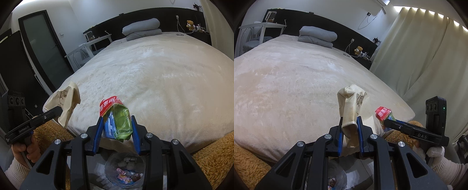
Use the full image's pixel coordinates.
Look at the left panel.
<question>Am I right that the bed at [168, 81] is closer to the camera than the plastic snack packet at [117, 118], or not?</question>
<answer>No.</answer>
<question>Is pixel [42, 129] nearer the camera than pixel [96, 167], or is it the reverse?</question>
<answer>pixel [42, 129]</answer>
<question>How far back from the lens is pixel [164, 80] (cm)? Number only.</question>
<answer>27.5</answer>
